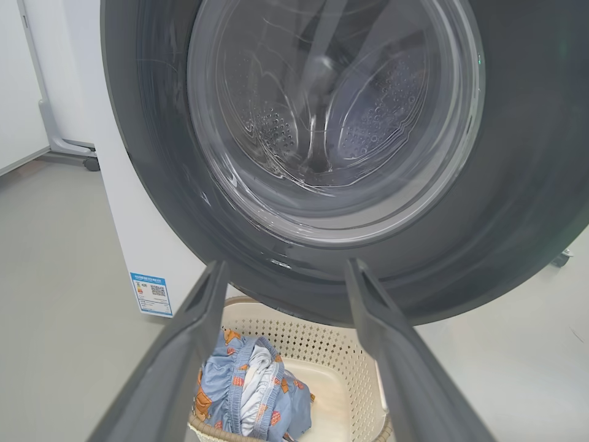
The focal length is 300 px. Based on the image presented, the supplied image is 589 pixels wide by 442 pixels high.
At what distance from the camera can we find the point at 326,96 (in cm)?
39.2

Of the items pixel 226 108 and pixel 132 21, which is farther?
pixel 226 108

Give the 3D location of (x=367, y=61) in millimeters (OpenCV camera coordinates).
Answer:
(85, -187, 362)

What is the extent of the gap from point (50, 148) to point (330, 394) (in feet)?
4.056

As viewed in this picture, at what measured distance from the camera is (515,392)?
579 mm

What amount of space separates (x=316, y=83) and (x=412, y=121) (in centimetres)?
12.7

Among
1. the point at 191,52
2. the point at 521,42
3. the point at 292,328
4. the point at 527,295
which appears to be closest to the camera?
the point at 521,42

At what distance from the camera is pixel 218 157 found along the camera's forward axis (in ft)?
1.355

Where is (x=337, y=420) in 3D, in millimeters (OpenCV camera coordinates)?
(71, 328, 478)

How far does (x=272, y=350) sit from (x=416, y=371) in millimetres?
437

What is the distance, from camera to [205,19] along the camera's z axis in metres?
0.324

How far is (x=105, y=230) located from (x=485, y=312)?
40.34 inches

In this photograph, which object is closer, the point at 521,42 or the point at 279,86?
the point at 521,42

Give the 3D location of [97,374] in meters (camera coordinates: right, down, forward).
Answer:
(-0.338, 0.264, 0.484)

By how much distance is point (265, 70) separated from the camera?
0.377m

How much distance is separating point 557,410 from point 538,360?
4.70 inches

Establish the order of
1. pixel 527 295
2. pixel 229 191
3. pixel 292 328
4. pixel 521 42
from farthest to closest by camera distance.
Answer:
pixel 527 295, pixel 292 328, pixel 229 191, pixel 521 42

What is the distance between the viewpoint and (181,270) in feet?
1.657

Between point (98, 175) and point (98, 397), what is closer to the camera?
point (98, 397)

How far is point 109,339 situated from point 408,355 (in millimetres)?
635

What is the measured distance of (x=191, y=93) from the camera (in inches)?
14.25

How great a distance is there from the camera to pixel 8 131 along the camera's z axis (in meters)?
0.875

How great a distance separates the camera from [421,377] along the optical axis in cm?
6.4
